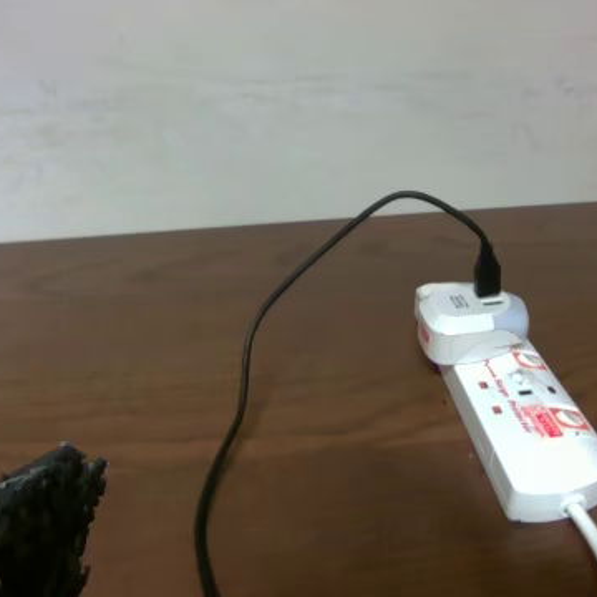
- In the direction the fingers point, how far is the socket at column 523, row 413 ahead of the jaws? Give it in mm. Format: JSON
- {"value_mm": 180}
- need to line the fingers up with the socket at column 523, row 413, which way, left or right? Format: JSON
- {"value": "right"}
